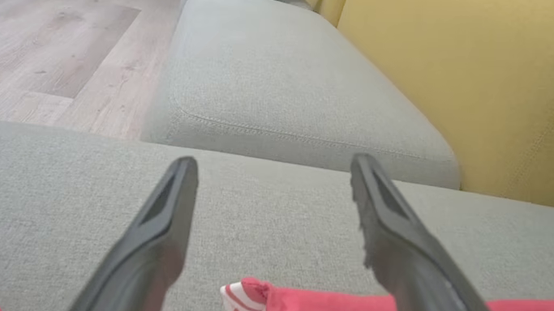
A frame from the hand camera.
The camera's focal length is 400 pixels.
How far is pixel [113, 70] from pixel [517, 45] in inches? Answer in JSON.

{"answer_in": 49.7}

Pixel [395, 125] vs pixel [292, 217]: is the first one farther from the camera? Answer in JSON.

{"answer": true}

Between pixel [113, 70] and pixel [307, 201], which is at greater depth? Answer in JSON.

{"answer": "pixel [113, 70]"}

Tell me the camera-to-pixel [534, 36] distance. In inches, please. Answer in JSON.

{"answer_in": 26.3}

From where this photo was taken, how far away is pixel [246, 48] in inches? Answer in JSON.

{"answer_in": 32.6}

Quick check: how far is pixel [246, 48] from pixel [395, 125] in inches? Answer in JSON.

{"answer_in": 13.6}

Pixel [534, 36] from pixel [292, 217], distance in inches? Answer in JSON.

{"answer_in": 22.9}

